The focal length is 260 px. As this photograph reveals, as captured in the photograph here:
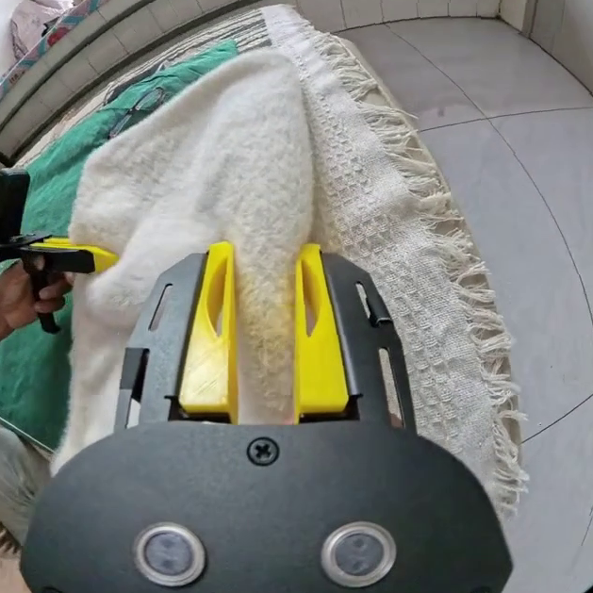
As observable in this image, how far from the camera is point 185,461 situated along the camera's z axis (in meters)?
0.047

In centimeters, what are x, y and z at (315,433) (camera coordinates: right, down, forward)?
(0.4, 3.0, 5.4)

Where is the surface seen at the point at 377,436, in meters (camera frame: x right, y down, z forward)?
(0.018, 0.031, 0.054)

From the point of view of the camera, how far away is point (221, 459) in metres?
0.048

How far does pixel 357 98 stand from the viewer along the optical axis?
217 millimetres

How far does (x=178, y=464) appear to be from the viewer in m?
0.046

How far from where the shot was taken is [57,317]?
27.5 cm

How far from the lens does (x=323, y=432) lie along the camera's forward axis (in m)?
0.054

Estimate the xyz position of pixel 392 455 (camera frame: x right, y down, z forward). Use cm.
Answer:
(2.1, 3.5, 5.1)

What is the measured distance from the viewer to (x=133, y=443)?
0.047 m

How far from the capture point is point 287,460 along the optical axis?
0.050 metres

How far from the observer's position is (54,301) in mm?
232
